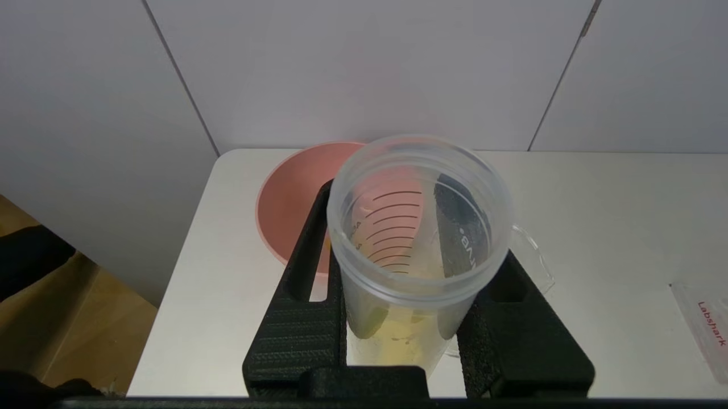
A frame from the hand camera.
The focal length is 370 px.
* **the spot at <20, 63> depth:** 39 cm.
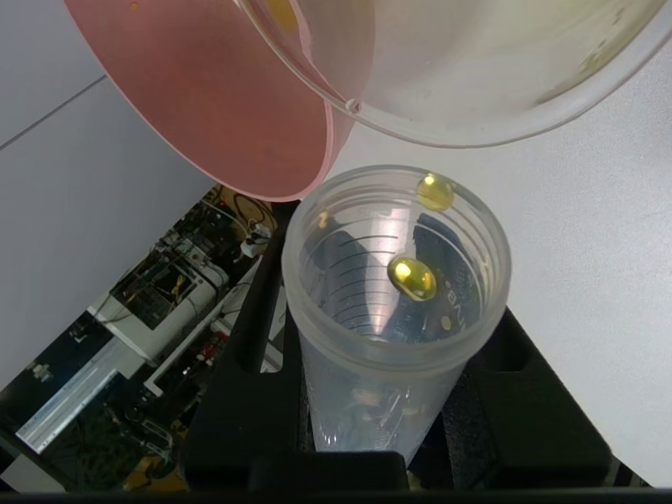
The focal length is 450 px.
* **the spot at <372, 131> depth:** 26 cm.
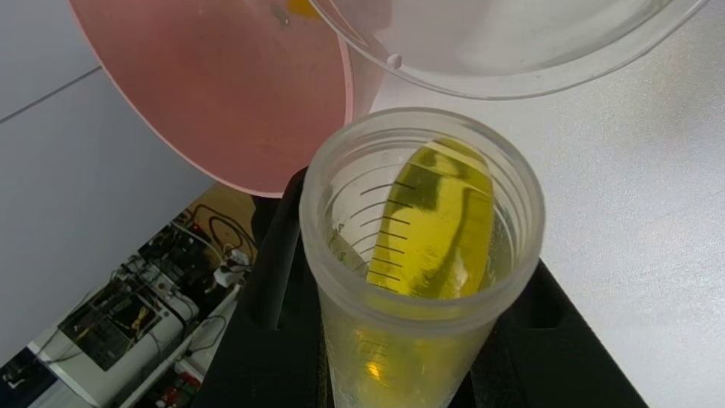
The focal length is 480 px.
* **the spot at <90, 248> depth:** 57 cm.
